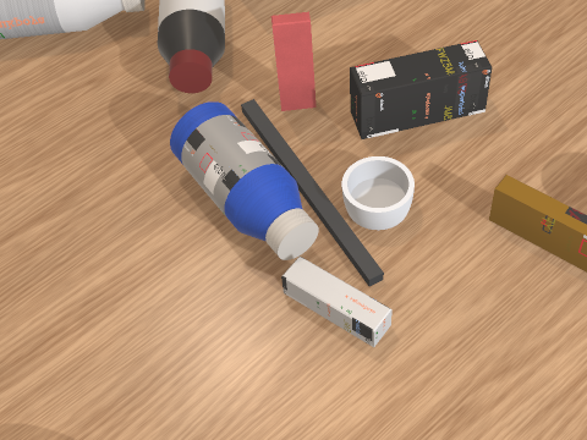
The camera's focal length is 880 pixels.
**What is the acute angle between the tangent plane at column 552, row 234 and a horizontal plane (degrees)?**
90

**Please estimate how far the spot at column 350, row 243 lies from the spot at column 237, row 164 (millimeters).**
85

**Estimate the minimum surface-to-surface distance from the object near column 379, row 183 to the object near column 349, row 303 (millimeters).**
48

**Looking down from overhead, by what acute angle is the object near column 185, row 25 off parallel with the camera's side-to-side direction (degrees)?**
87

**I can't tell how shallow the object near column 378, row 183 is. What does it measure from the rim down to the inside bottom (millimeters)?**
17

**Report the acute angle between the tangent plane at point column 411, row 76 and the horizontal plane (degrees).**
1

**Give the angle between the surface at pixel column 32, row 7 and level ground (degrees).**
62

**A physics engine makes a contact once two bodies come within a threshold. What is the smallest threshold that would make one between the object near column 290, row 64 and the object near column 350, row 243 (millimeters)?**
14

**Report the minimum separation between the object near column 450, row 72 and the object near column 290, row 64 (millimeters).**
25

